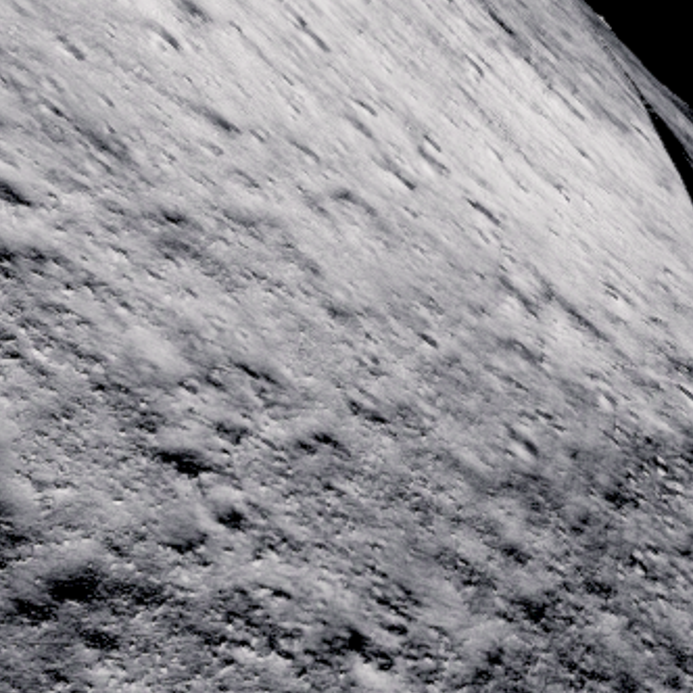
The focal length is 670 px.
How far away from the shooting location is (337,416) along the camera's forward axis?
10.8 m

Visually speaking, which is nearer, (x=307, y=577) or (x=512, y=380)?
(x=307, y=577)

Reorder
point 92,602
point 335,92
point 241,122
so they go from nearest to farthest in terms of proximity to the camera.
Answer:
1. point 92,602
2. point 241,122
3. point 335,92

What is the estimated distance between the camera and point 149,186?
10978mm

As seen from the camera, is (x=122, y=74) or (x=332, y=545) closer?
(x=332, y=545)

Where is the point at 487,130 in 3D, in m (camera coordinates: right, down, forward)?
(4.40, -6.58, 20.03)

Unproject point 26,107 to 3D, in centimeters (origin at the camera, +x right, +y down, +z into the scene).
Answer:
(-429, -329, 1022)

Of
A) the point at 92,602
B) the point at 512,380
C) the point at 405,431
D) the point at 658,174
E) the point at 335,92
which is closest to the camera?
the point at 92,602

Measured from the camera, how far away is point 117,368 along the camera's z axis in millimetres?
8929

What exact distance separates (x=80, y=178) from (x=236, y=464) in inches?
182

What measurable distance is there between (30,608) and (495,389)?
366 inches

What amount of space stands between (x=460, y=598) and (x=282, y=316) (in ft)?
17.3

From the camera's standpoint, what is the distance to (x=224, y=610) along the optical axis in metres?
7.87

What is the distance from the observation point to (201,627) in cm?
759

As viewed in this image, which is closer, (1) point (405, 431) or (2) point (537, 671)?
(2) point (537, 671)

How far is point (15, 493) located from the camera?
7319 mm

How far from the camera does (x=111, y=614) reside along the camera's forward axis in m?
7.15

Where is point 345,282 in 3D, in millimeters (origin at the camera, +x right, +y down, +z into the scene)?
(83, -1187, 12725)

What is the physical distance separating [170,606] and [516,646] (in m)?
5.44

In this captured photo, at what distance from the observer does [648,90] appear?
5863 cm

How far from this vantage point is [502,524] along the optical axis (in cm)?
1143

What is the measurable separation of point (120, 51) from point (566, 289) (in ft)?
39.4

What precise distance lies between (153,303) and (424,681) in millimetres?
6306
